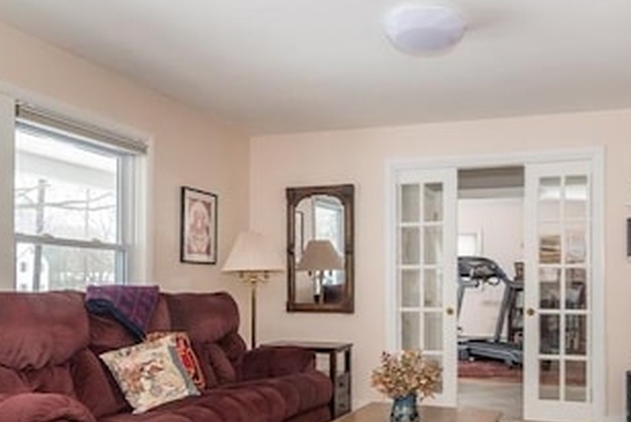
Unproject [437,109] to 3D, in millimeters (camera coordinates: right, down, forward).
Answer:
(914, -726, 4581)

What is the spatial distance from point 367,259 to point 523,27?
2427 mm

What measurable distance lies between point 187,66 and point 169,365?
1.77m

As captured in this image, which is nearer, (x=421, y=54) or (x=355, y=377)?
(x=421, y=54)

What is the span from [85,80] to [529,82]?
268cm

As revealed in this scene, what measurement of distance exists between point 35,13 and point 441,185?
3.02 metres

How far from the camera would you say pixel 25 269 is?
354 cm

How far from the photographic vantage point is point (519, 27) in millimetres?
3130

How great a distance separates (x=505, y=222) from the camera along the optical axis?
9023 millimetres

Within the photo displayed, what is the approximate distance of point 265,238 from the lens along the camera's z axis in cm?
485

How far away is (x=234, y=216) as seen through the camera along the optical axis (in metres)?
5.30

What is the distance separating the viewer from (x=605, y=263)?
430 cm

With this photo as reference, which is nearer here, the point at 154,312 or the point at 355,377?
the point at 154,312

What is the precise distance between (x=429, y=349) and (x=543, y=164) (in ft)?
5.64

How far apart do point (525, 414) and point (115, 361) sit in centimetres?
306

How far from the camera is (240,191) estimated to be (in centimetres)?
540

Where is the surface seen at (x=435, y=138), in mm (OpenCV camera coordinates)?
(977, -562, 4956)

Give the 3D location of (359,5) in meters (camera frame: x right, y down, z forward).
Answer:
(0.22, -0.93, 2.98)

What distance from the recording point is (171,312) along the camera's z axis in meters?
3.86

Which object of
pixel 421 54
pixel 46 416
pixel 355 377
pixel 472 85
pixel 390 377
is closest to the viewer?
pixel 46 416

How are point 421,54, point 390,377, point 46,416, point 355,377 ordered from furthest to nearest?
1. point 355,377
2. point 421,54
3. point 390,377
4. point 46,416

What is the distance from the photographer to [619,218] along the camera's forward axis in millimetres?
4304

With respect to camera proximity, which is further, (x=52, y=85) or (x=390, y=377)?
(x=52, y=85)
